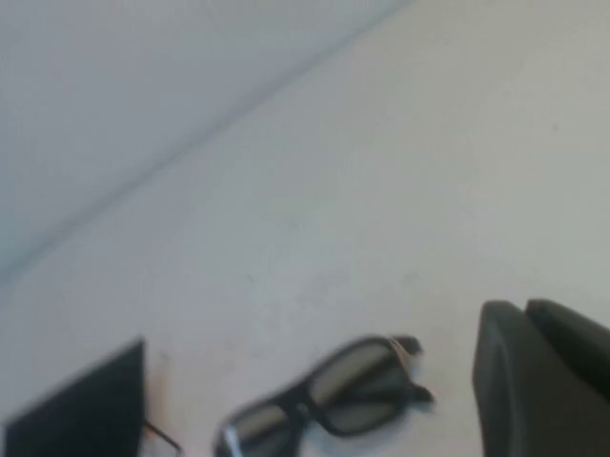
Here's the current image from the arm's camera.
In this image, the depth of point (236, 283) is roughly 512mm.
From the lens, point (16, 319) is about 733mm away.
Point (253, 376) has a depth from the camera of 414mm.
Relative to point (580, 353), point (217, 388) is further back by 333mm.
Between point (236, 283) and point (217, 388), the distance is 111mm.
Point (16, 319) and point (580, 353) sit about 761mm from each other.
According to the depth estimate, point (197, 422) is 412mm from the camera.
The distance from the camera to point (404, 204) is 465mm.
